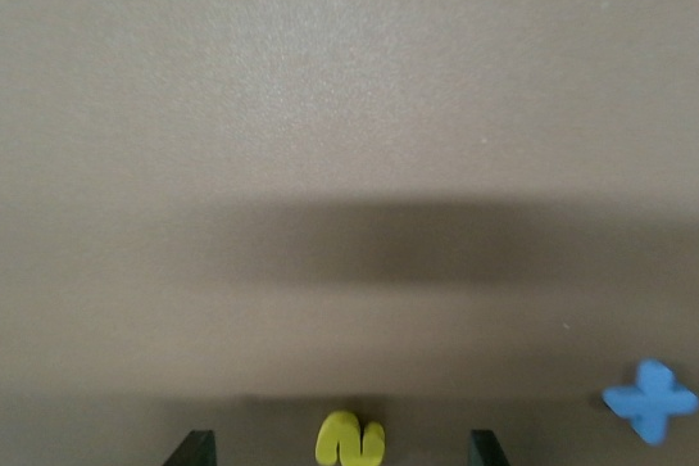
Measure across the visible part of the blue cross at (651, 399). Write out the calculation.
Physical span ≈ 2.2 cm
Edges: (631, 420), (674, 377)
Span in pixels = √((674 - 631)² + (420 - 377)²) = 61 px
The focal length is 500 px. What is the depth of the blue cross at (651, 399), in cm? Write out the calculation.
Depth = focal length · physical span / span in pixels = 500 · 2.2 / 61 = 18.0 cm
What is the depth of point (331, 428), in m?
0.180
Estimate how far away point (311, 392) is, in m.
0.184
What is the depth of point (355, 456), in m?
0.181
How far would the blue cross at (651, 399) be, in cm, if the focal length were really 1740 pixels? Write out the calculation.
Depth = focal length · physical span / span in pixels = 1740 · 2.2 / 61 = 62.8 cm
